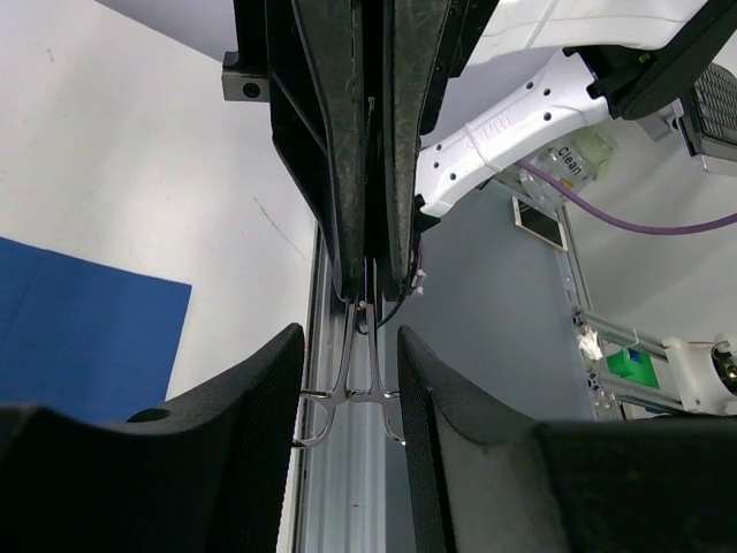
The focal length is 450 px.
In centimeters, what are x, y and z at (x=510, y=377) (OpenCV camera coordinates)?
(21.3, 14.5, 66.6)

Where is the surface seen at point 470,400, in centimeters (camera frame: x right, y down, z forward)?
(2.0, 2.3, 8.5)

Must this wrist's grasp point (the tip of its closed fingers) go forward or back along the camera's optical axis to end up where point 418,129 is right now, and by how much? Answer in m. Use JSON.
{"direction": "back", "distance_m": 0.037}

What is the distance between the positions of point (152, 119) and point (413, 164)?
520mm

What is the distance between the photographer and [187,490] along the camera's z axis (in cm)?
5.6

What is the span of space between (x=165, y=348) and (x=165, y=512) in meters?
0.406

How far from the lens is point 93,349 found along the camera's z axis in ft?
1.284

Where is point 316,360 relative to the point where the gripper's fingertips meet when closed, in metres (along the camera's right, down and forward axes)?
(-0.051, 0.073, 0.356)

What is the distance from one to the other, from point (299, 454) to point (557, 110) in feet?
1.328

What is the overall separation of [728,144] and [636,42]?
11.54 inches

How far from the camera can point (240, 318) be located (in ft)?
1.577

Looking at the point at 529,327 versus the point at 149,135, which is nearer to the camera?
the point at 149,135

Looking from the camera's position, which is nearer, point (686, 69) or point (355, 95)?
point (355, 95)

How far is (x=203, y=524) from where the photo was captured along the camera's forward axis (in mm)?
66

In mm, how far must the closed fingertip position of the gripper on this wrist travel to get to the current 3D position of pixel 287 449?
43

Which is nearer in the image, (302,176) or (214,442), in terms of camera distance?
(214,442)

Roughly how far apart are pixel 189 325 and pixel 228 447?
0.407m

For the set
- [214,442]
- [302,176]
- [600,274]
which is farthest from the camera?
[600,274]

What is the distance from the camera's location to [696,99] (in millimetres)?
487

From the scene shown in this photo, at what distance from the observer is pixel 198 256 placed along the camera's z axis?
1.593ft

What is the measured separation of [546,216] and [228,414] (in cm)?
93.5

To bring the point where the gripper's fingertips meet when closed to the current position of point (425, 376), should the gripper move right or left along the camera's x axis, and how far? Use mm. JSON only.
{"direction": "right", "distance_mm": 19}

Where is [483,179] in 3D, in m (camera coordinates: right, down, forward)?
(0.118, -0.102, 0.458)

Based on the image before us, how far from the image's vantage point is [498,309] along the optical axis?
0.720 m

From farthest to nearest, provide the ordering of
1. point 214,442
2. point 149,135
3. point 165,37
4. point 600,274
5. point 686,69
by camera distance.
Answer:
point 600,274 → point 165,37 → point 149,135 → point 686,69 → point 214,442

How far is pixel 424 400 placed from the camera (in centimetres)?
8.6

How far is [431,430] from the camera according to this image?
0.243 ft
